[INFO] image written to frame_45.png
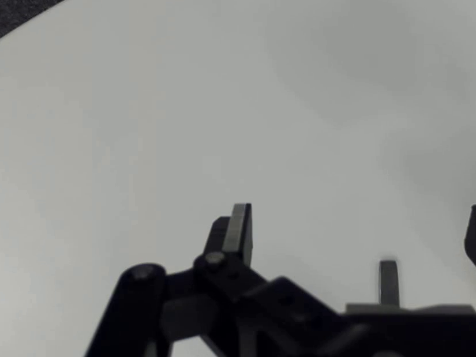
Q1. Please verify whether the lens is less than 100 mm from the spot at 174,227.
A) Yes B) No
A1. B) No

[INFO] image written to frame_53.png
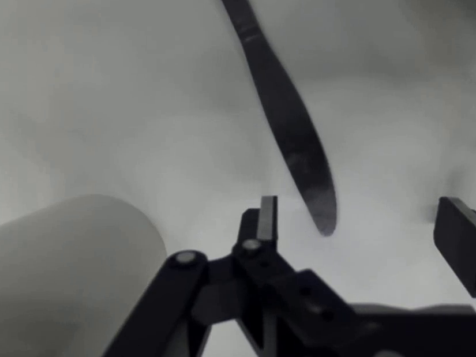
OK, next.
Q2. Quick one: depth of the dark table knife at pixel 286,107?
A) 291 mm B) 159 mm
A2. B) 159 mm

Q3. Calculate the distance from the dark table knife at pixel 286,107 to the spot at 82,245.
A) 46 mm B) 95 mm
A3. B) 95 mm

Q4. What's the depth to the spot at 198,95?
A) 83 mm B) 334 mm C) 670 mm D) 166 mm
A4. D) 166 mm

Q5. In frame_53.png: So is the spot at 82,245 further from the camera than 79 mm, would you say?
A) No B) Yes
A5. B) Yes

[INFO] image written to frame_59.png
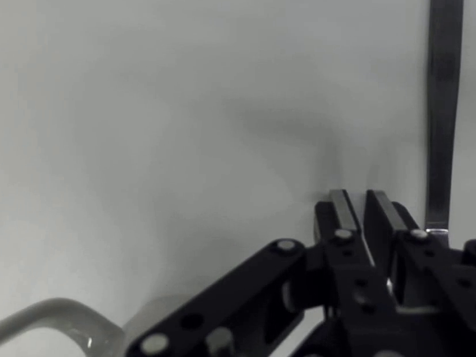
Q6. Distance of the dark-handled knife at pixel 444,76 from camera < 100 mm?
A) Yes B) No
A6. B) No

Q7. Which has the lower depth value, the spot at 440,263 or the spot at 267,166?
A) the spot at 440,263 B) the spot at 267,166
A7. A) the spot at 440,263

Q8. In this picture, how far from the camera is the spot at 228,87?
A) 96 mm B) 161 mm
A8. B) 161 mm

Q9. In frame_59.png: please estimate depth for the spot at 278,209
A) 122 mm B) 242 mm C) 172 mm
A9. C) 172 mm

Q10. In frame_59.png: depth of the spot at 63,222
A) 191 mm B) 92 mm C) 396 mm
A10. A) 191 mm

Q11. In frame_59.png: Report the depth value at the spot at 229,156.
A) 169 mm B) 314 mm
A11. A) 169 mm

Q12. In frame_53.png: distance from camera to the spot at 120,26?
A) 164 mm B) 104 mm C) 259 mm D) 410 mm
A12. A) 164 mm

